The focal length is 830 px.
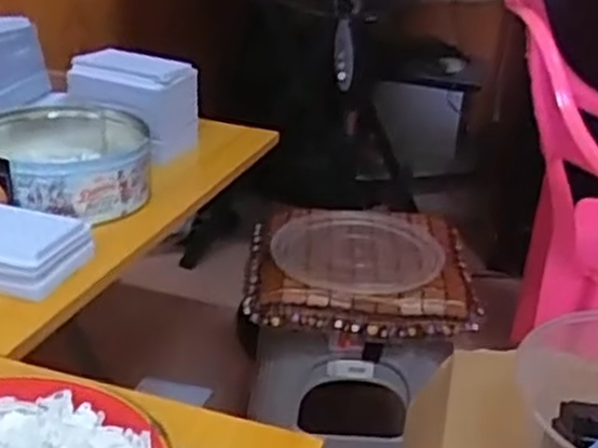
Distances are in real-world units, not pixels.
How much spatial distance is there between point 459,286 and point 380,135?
1109 millimetres

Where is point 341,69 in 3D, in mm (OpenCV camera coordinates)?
(72, -258, 1394)

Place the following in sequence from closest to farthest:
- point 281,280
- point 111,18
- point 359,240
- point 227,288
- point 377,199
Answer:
point 281,280 < point 359,240 < point 227,288 < point 111,18 < point 377,199

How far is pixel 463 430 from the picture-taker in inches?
31.16

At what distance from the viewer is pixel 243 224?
1.945m

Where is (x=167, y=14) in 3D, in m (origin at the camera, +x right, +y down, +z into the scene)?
(-0.299, -0.480, 1.937)

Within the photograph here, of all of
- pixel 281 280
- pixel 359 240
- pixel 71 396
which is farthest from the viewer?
pixel 359 240

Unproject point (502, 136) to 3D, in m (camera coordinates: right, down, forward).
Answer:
(0.527, -0.227, 2.125)

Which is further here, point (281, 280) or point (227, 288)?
point (227, 288)

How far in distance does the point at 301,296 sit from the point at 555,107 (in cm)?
48.5

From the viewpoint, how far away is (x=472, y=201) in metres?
2.199

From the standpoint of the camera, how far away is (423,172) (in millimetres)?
2185

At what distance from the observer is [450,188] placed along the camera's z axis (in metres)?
2.197

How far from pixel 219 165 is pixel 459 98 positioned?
1.143 meters

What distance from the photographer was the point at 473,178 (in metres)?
2.178

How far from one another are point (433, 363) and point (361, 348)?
9.9cm

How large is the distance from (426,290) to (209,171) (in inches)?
13.50

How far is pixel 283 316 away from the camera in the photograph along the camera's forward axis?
3.369 ft

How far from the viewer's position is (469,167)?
85.41 inches

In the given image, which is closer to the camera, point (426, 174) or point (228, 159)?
point (228, 159)

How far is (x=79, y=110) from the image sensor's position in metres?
0.984

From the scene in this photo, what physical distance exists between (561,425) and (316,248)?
59.9 cm

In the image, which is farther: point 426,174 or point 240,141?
point 426,174
